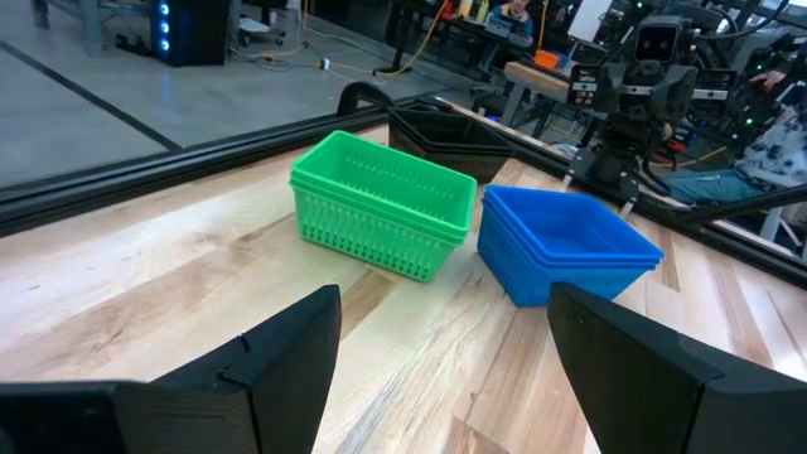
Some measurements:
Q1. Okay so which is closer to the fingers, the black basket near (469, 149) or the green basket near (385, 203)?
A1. The green basket.

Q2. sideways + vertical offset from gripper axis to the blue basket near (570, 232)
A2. 6.8 inches right, then 4.0 inches down.

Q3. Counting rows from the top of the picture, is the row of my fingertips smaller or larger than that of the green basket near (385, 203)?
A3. Larger.

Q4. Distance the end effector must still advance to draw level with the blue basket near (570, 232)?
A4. ~13.2 inches.

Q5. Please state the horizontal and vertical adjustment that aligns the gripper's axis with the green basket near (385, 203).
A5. 1.1 inches left, then 1.4 inches down.

